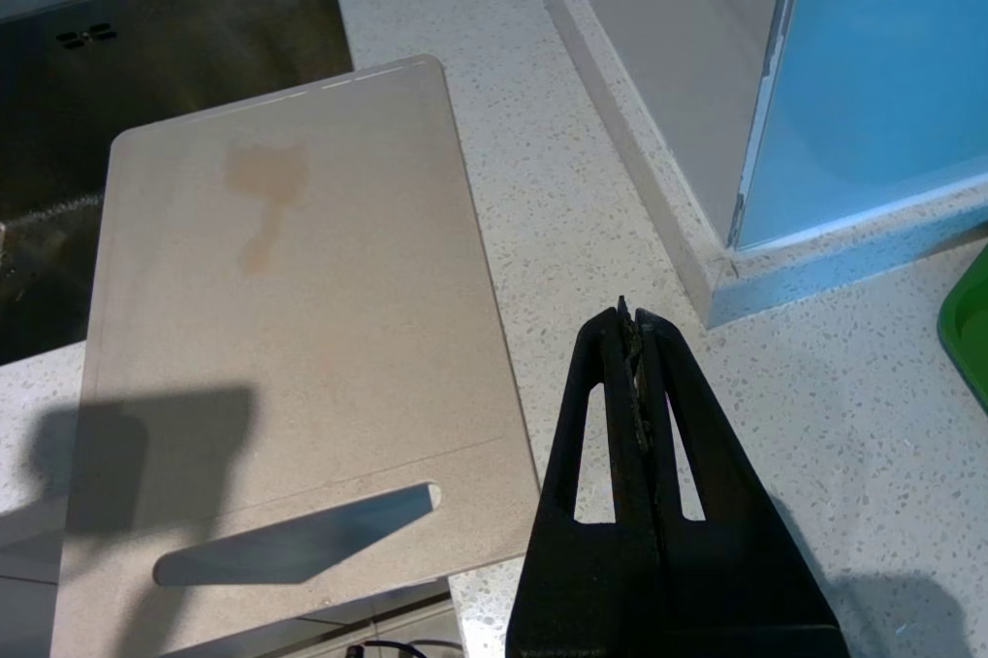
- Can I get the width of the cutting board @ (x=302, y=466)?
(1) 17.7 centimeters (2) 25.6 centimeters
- (2) 25.6 centimeters
